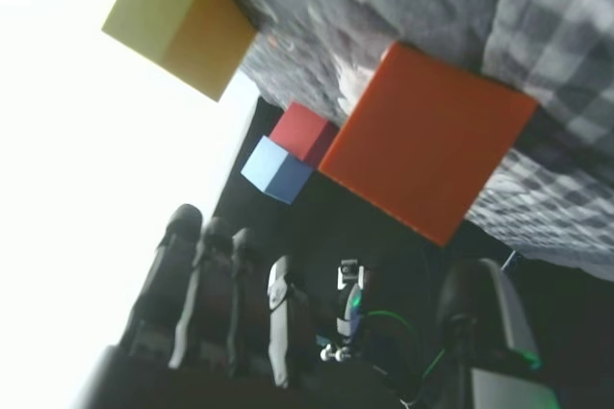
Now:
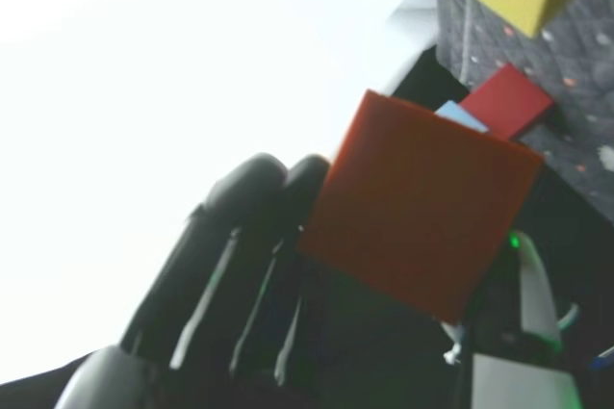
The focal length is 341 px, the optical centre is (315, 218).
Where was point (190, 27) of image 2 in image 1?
[42, 104]
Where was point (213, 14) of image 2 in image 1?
[61, 90]
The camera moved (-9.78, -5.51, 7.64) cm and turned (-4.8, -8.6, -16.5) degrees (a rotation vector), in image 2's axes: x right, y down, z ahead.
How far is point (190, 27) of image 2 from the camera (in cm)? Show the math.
Same point in image 1: (42, 104)
Lens distortion: too large to triangulate
Depth ~ 43.5 cm
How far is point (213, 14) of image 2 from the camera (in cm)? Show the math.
Same point in image 1: (61, 90)
Lens distortion: too large to triangulate
Depth ~ 43.3 cm
